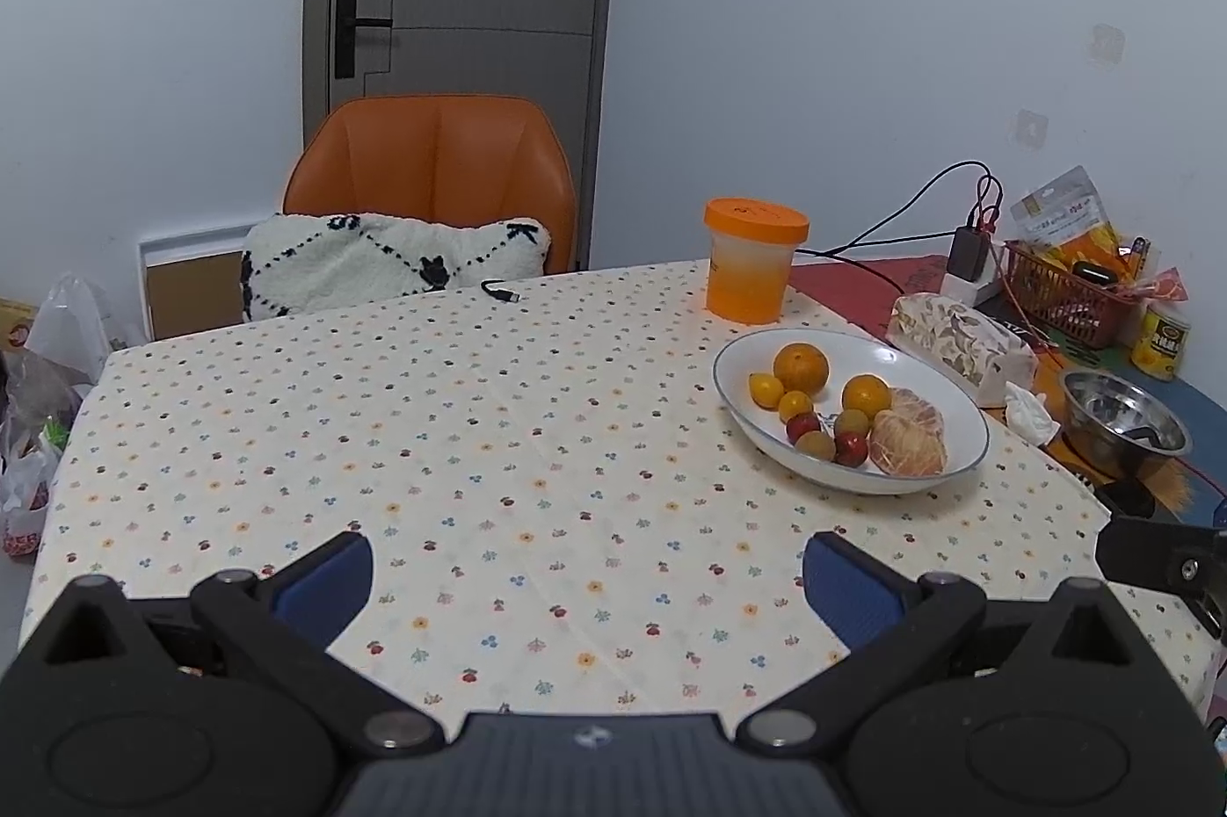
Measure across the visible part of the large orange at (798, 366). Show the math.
Actual size ~ 4.2 cm
Edge pixels: (774, 362), (828, 373)
Size in pixels = sqrt((828 - 774)**2 + (373 - 362)**2) = 55 px
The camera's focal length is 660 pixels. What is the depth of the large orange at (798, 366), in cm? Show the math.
Distance = focal length * actual size / size in pixels = 660 * 4.2 / 55 = 50.4 cm
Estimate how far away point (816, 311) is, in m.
0.652
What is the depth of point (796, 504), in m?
0.382
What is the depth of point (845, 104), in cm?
111.7
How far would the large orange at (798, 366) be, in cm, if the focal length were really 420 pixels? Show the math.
Distance = focal length * actual size / size in pixels = 420 * 4.2 / 55 = 32.1 cm
